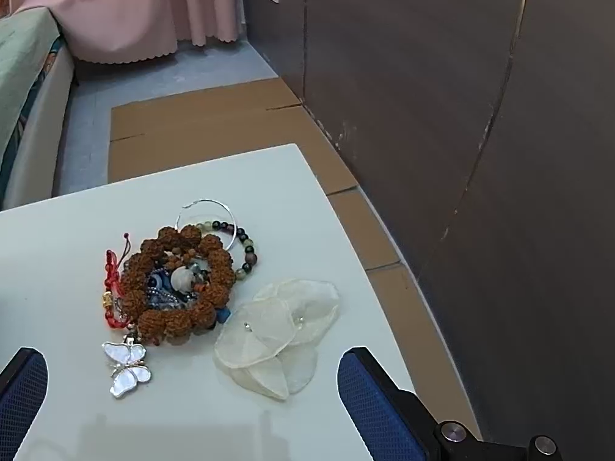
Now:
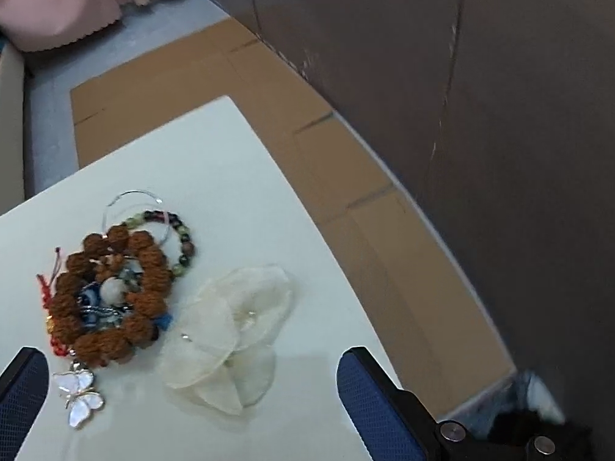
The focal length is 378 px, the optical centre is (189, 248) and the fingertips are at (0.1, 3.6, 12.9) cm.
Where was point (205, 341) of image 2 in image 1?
[264, 333]
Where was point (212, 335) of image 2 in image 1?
[272, 328]
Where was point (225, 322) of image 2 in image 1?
[284, 319]
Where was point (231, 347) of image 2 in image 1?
[288, 341]
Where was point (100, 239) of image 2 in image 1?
[175, 233]
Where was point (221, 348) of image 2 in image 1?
[279, 340]
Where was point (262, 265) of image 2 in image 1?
[318, 281]
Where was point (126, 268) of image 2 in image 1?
[195, 263]
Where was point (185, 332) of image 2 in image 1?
[247, 323]
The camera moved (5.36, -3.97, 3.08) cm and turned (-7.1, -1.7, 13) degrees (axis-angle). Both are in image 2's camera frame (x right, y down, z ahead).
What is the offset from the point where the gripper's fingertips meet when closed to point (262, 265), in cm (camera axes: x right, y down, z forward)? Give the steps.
In image 1: (318, 281)
Lens distortion: too large to triangulate
Estimated depth ≈ 21.7 cm
Right of the camera = (x - centre x) × depth / focal length = (262 - 189) × 21.7 / 378 = 4.2 cm
Down from the camera = (y - centre y) × depth / focal length = (265 - 248) × 21.7 / 378 = 1.0 cm
Offset = (right, down, depth) - fingertips = (4.2, 1.0, 21.7) - (0.1, 3.6, 12.9) = (4.1, -2.6, 8.8) cm
Between the fingers? no
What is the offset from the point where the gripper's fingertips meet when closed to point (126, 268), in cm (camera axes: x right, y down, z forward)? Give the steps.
In image 1: (195, 263)
Lens distortion: small
With the camera's turn undone = (195, 263) rotated by (7.1, 1.7, -13) degrees = (204, 213)
Shift in x = 204 - 126 = 78 px
Pixels from centre = 204 - 189 = 15 px
Depth = (focal length × move right - pixels from centre × move ahead) / shift = (378 × 5.36 - 15 × 3.08) / 78 = (2026.08 - 46.2) / 78 = 1979.88 / 78 = 25.4 cm
Right of the camera = (x - centre x) × depth / focal length = (126 - 189) × 25.4 / 378 = -4.2 cm
Down from the camera = (y - centre y) × depth / focal length = (268 - 248) × 25.4 / 378 = 1.3 cm
Offset = (right, down, depth) - fingertips = (-4.2, 1.3, 25.4) - (0.1, 3.6, 12.9) = (-4.3, -2.3, 12.5) cm
Between the fingers? no
